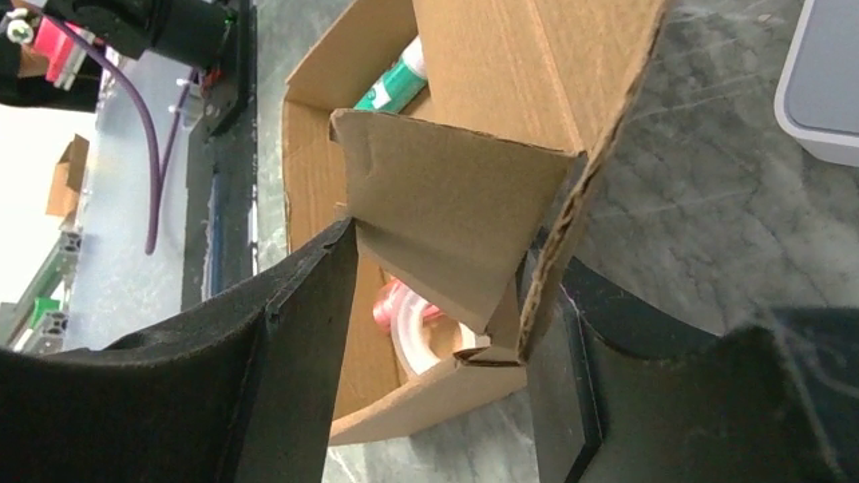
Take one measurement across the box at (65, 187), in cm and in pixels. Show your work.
True size ~ 39.5 cm
Edges: (59, 217), (77, 135)
Apparent size = sqrt((77 - 59)**2 + (217 - 135)**2) = 84 px
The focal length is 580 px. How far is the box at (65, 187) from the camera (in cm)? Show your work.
Distance = focal length * true size / apparent size = 580 * 39.5 / 84 = 272.7 cm
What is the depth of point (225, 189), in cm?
46.9
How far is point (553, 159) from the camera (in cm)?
10.2
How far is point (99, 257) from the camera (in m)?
0.72
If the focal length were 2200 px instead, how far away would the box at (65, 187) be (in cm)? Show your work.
Distance = focal length * true size / apparent size = 2200 * 39.5 / 84 = 1034.5 cm
